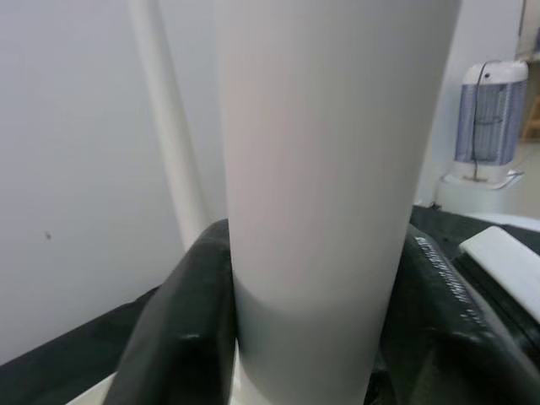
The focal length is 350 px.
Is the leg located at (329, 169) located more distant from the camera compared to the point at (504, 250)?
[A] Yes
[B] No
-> B
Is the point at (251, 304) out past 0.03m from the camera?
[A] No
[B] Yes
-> B
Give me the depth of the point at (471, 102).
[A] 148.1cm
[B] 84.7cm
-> B
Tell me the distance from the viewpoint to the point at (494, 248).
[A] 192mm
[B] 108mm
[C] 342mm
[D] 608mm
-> B
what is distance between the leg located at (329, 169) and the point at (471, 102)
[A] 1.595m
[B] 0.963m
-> B
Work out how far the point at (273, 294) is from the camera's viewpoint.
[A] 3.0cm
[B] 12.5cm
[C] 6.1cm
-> C
